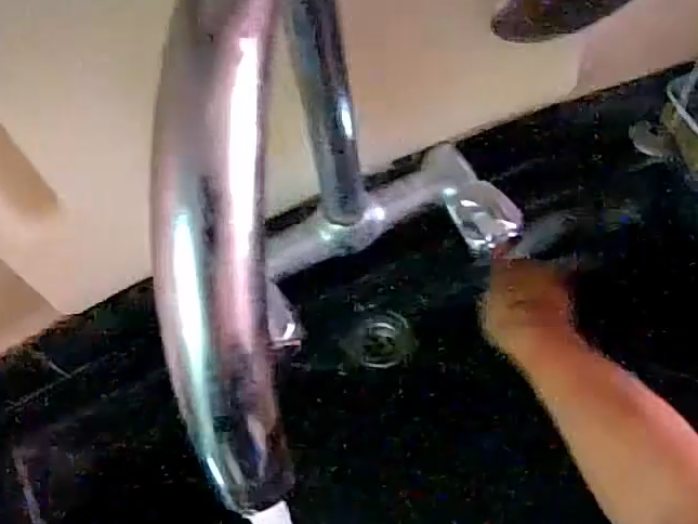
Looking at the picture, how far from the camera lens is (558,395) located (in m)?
0.445

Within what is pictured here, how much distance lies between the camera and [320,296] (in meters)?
0.672

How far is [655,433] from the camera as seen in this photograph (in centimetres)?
36.5

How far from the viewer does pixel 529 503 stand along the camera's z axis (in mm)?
542

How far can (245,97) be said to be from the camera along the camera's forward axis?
0.132m

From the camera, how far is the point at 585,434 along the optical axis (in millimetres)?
407
